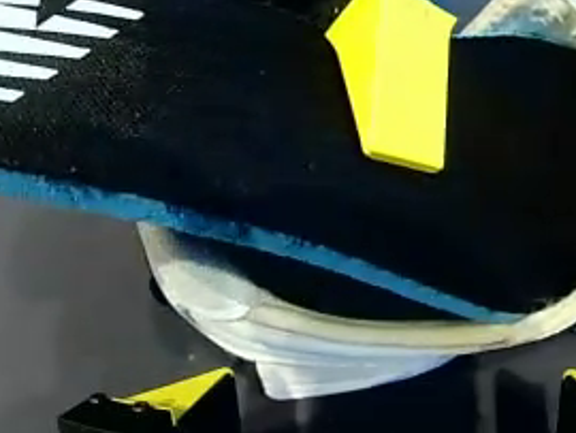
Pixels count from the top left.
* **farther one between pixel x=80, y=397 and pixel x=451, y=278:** pixel x=80, y=397
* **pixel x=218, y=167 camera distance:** 0.070 meters
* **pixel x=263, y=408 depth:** 0.181 meters
